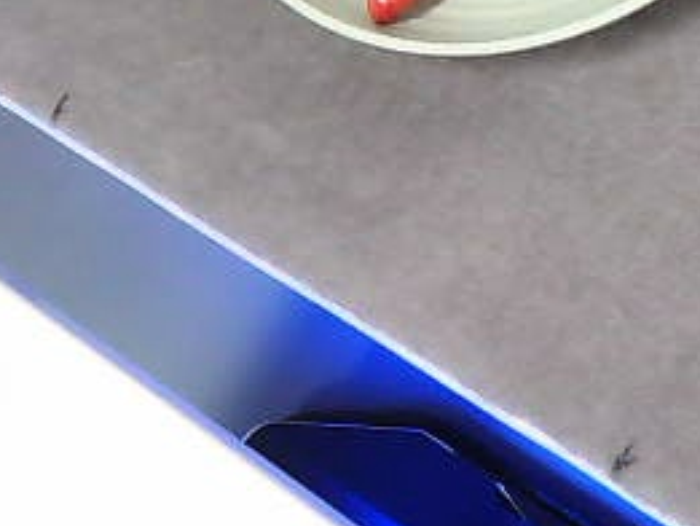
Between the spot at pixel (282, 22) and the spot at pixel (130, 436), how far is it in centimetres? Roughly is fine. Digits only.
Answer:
14
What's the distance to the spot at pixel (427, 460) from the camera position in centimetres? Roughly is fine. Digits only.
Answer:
102
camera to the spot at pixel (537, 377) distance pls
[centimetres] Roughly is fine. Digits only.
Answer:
34
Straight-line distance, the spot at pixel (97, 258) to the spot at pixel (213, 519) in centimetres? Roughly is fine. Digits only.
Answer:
98
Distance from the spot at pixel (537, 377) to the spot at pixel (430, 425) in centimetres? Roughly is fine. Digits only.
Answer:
77
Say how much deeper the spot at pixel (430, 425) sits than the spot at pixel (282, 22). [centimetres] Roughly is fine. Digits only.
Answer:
70
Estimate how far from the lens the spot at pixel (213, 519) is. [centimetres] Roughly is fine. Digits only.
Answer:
36
